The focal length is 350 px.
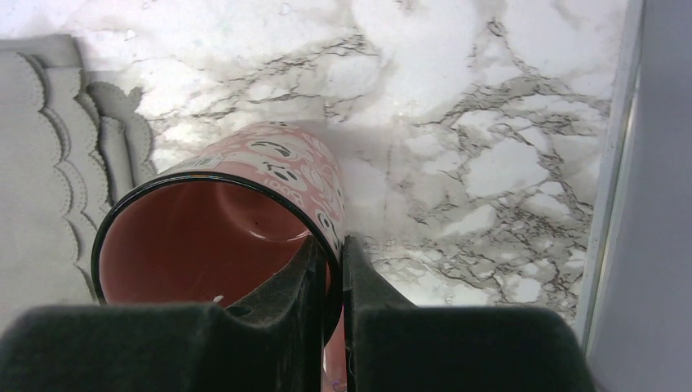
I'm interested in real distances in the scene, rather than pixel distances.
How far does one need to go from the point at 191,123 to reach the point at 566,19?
25.9cm

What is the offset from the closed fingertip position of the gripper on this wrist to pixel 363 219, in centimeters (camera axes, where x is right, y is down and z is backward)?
(1.7, -0.4, -10.9)

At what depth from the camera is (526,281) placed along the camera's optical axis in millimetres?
270

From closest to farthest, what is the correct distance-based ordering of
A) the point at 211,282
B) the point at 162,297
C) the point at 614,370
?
1. the point at 162,297
2. the point at 211,282
3. the point at 614,370

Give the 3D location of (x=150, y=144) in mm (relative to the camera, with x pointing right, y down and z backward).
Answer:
(-138, -37, -246)

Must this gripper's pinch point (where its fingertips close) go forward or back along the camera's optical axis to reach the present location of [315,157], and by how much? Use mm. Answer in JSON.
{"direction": "forward", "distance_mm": 32}

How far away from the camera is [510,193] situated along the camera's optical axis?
0.254 m

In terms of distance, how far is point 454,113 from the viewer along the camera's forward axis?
241 millimetres

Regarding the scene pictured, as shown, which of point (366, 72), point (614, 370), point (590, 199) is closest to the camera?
point (366, 72)

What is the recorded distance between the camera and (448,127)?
0.799ft

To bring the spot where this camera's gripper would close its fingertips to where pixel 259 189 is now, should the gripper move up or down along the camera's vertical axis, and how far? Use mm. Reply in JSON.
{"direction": "up", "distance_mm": 22}

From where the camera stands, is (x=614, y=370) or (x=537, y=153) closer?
(x=537, y=153)

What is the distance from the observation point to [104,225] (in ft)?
0.377

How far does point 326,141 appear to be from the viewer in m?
0.245

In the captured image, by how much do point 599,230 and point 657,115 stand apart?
9.3 centimetres

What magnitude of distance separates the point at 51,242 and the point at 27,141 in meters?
0.071

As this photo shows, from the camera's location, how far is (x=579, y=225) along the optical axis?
260 millimetres

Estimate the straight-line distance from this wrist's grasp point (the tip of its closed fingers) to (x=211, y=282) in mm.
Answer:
67

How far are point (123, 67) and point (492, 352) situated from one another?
0.914ft

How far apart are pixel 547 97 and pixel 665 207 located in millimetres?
121

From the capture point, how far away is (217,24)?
8.96 inches

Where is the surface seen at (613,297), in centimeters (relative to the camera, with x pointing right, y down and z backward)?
(23.1, 8.7, -30.5)

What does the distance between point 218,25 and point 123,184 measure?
126 millimetres

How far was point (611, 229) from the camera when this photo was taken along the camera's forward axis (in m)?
0.310

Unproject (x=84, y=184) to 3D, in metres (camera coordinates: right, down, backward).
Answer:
(-0.181, -0.010, -0.241)

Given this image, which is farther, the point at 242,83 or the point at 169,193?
the point at 242,83
